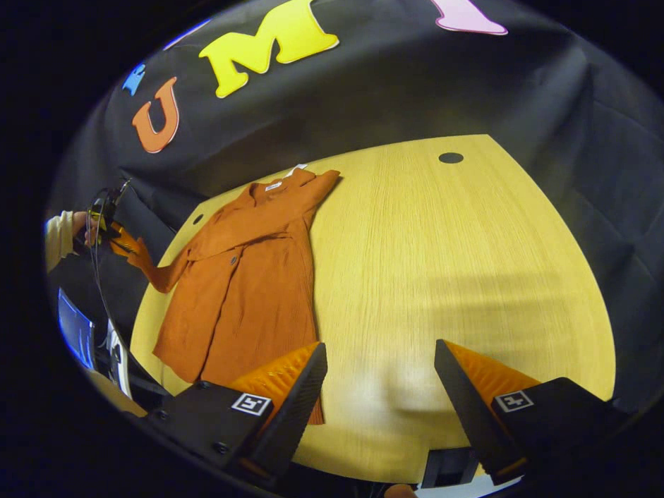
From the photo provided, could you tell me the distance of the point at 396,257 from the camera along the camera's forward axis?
0.291 m

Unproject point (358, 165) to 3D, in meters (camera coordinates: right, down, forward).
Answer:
(0.059, -0.238, 0.532)

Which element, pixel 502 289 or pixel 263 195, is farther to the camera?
pixel 263 195

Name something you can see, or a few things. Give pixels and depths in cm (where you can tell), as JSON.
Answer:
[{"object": "orange garment", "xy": [244, 290], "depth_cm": 35.2}, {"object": "black cloth wall", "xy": [618, 171]}]

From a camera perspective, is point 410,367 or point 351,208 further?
point 351,208

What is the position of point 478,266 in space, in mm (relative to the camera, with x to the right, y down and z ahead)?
(175, 23, 231)

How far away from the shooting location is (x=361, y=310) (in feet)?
0.844

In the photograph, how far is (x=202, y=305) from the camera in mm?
377

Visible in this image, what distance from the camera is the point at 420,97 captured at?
40.3 cm

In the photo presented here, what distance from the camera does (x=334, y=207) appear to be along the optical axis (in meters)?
0.430

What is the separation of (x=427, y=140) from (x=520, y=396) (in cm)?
65.4

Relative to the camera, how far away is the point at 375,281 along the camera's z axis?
278mm

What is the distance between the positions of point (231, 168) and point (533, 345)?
2.879ft

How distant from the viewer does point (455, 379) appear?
8.9cm

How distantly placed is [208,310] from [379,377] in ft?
1.055

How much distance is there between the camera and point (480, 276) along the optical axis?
0.221 metres

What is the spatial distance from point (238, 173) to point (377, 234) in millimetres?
608

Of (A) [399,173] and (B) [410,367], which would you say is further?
(A) [399,173]
